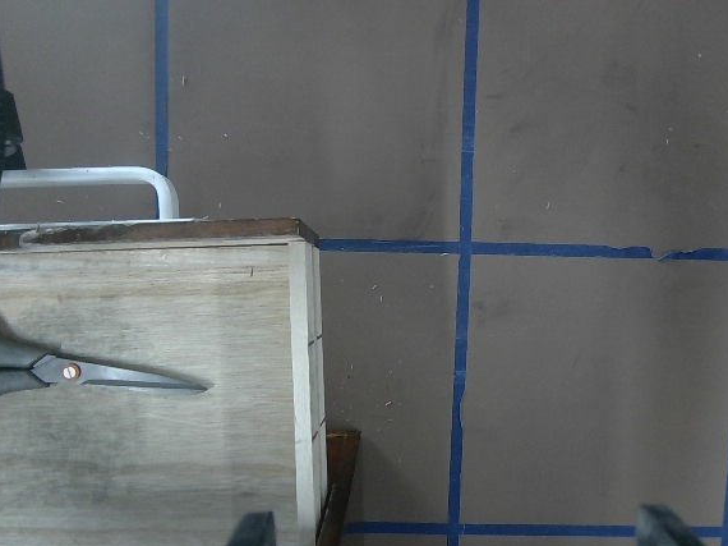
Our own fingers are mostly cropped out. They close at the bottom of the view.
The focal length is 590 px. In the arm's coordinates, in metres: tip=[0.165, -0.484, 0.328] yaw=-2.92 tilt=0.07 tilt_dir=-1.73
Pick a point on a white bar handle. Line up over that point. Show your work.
White bar handle: pixel (102, 175)
Where the gripper would land: (415, 364)
Gap right in the image ~ -0.174 m
Gap up in the image ~ 0.129 m
Image right, in the arm's axes = (cos(yaw), sin(yaw)) = (cos(-2.92), sin(-2.92)) = (-0.976, -0.220)
Image up, in the arm's axes = (-sin(yaw), cos(yaw)) = (0.220, -0.976)
Move = gap right * image right + gap up * image up = -0.174 * (-0.976, -0.220) + 0.129 * (0.220, -0.976) = (0.198, -0.088) m
New position = tip + move = (0.165, -0.484) + (0.198, -0.088) = (0.363, -0.572) m
Distance to move = sqrt(0.198**2 + (-0.088)**2) = 0.217 m
Already lined up (within 0.02 m)? 0.217 >= 0.02, so no
